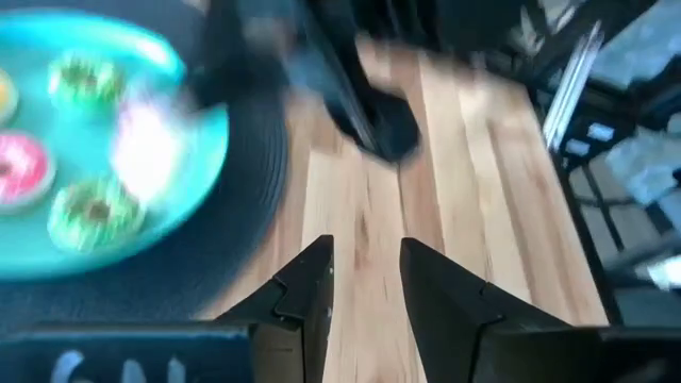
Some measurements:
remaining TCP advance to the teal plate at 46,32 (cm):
20
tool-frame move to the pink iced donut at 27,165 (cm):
21 left, 0 up, 11 forward
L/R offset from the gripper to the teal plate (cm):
24 left
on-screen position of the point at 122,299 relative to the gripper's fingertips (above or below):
below
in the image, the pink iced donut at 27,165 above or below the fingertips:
above
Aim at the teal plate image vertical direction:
up
